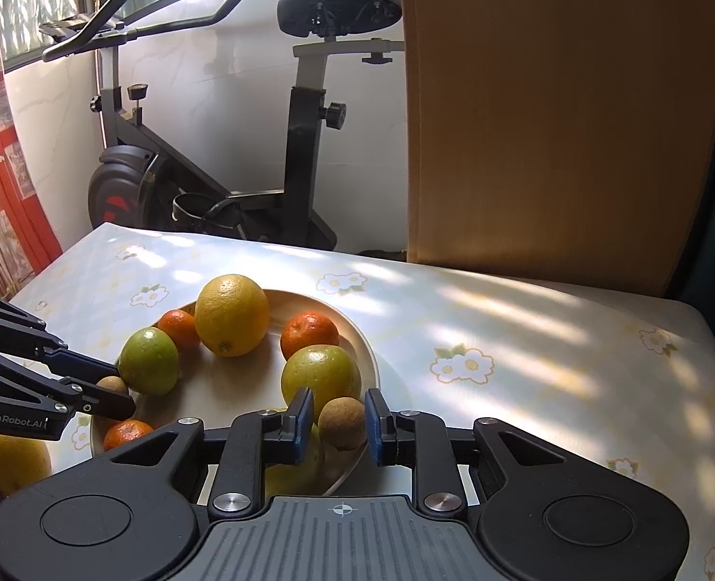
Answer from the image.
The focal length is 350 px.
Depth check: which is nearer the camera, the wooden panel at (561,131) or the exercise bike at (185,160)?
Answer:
The wooden panel.
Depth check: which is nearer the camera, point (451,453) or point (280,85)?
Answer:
Point (451,453).
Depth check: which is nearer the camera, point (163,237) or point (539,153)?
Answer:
Point (539,153).
